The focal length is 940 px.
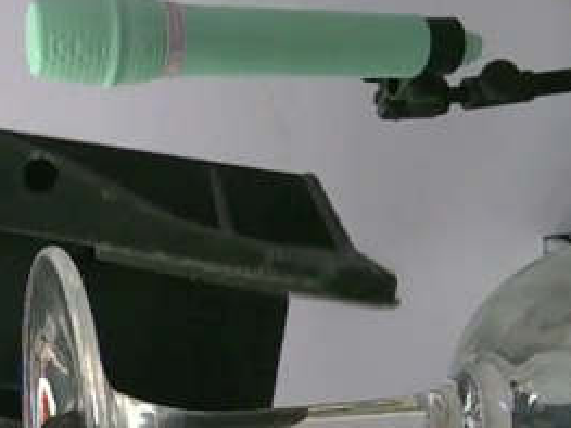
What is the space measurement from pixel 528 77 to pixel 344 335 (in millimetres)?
310

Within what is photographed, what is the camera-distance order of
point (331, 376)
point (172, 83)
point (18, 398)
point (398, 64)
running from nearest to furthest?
point (18, 398) < point (398, 64) < point (172, 83) < point (331, 376)

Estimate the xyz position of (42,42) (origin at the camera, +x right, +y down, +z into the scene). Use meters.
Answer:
(-0.111, -0.078, 0.424)

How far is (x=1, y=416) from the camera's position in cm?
19.9

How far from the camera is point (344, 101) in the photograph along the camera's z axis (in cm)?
77.0

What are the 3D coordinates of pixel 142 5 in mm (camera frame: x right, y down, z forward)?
(-67, -95, 442)

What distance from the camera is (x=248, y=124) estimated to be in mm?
753

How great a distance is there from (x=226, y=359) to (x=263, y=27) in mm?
273

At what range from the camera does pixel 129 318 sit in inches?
8.73

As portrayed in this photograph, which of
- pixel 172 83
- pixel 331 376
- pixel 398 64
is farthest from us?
pixel 331 376

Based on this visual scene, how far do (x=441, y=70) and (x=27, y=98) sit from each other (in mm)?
330

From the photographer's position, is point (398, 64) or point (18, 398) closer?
point (18, 398)

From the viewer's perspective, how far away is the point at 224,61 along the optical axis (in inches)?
18.21

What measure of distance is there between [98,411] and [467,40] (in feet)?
1.376

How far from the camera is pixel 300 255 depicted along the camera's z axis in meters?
0.163

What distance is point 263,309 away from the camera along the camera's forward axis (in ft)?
0.759

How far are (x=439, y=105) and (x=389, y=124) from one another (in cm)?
23.3

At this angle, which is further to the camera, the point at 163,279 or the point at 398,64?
the point at 398,64

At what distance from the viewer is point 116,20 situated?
432mm

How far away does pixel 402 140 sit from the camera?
2.590ft

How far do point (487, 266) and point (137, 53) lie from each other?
18.68 inches

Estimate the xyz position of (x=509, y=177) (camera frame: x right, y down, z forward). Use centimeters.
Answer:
(17.8, -2.7, 82.0)
